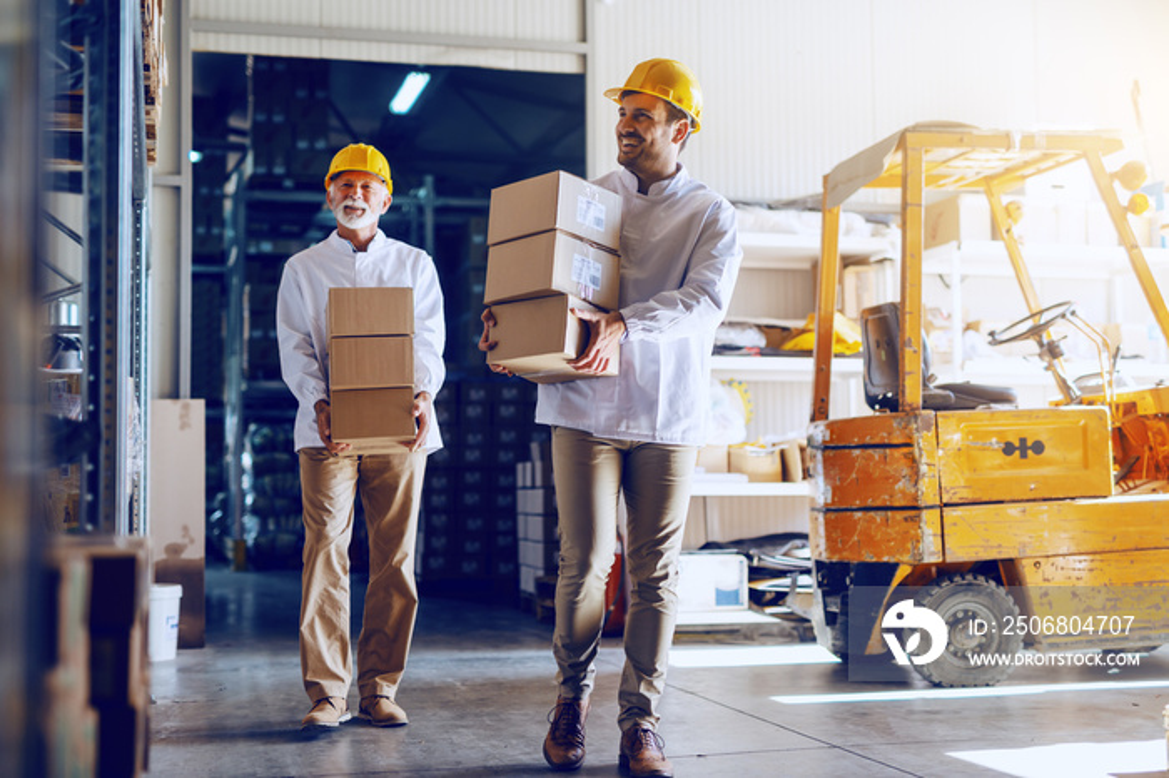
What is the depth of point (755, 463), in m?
6.836
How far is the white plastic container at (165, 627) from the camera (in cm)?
556.6
